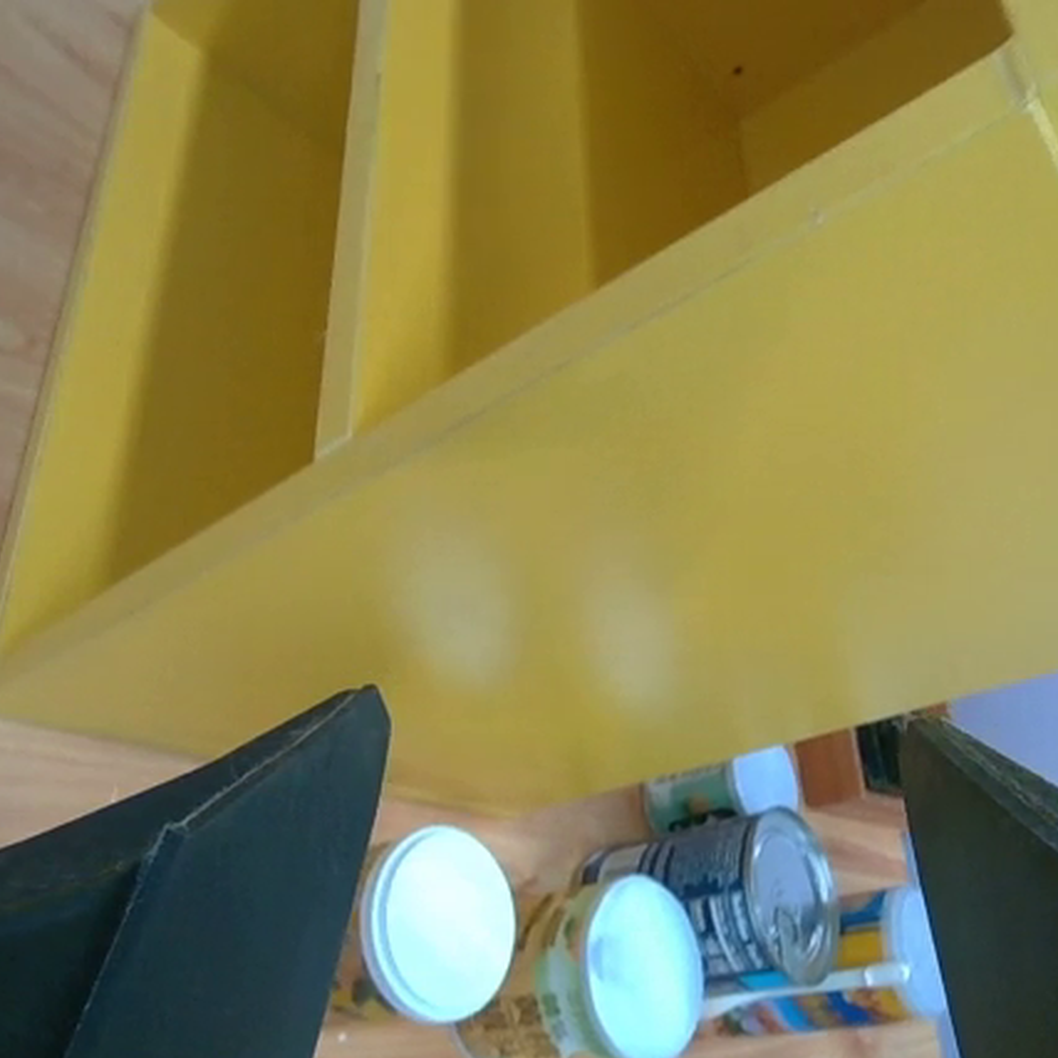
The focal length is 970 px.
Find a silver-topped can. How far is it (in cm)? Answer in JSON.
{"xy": [754, 885], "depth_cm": 44.5}
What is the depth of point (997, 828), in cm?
10.5
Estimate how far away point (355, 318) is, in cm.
22.3
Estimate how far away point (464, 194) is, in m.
0.278
